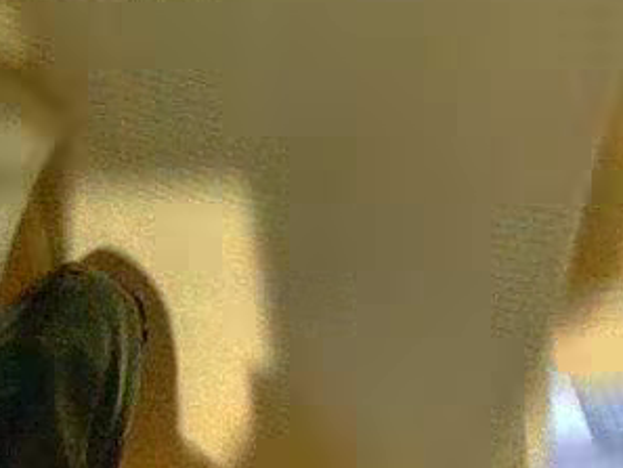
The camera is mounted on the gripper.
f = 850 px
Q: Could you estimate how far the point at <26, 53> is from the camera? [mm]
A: 102mm
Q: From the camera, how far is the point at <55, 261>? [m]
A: 0.103m
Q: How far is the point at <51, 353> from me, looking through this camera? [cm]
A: 7.9cm
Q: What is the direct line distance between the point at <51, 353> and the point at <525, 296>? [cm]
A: 5.1cm
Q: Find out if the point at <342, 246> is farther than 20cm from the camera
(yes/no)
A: No
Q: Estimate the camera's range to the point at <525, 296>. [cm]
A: 9.5cm
